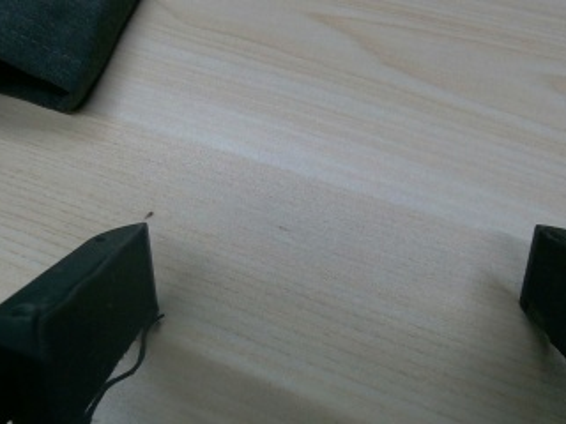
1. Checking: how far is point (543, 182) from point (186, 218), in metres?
0.114 m
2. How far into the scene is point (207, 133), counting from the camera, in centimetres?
13.5 cm
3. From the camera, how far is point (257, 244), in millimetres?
116 mm
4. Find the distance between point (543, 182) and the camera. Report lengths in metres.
0.118 m
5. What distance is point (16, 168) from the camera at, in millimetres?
133 mm
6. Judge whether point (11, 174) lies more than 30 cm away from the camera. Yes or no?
No
